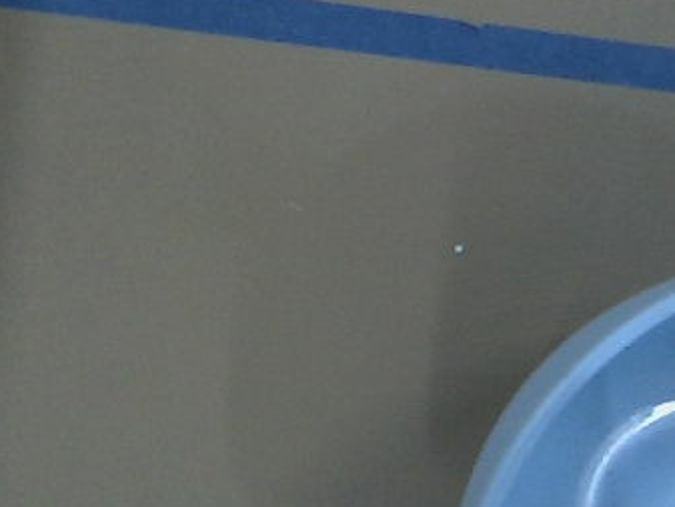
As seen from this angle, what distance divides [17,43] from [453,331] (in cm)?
11.1

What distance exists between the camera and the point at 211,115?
19.7 cm

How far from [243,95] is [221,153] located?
0.043ft

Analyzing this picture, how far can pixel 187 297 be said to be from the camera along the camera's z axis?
7.96 inches

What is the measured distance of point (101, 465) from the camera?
0.674 feet

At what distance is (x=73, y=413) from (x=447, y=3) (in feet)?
0.39

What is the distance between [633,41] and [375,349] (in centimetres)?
9.1

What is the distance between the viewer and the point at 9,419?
0.20 m

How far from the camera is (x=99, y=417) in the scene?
0.669 ft

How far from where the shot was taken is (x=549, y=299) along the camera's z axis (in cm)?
21.1

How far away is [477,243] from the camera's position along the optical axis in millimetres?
207

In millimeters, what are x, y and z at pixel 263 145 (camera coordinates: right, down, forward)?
(-16, -23, 199)

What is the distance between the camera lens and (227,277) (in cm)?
20.2

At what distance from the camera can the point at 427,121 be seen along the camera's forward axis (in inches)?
7.95

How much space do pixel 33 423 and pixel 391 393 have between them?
0.08 m

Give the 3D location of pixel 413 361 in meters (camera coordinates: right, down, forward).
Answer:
(0.017, 0.024, 0.210)

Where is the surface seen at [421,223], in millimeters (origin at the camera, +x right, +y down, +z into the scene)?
(19, -7, 205)
